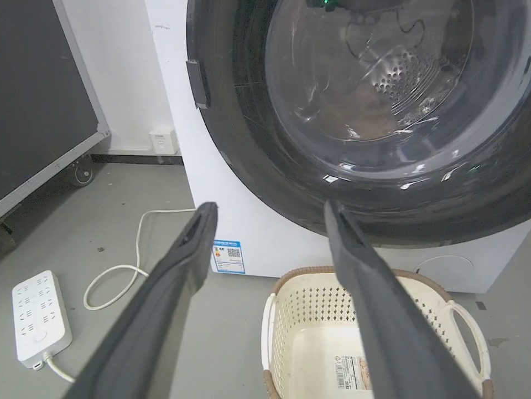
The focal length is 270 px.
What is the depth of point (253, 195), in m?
0.49
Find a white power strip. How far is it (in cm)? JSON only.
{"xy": [43, 334], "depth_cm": 54.7}
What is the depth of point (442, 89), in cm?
37.7
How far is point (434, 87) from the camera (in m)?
0.38
